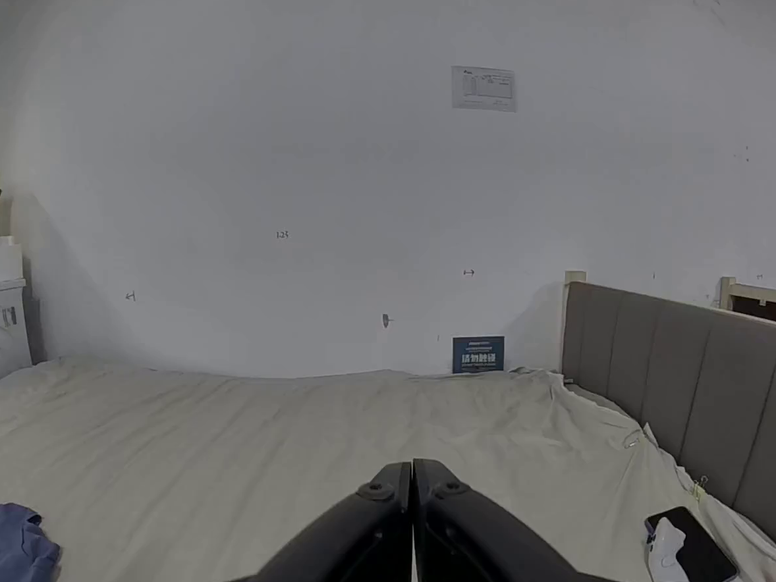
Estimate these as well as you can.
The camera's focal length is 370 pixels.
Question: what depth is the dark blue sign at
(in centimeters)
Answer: About 123.6 centimetres

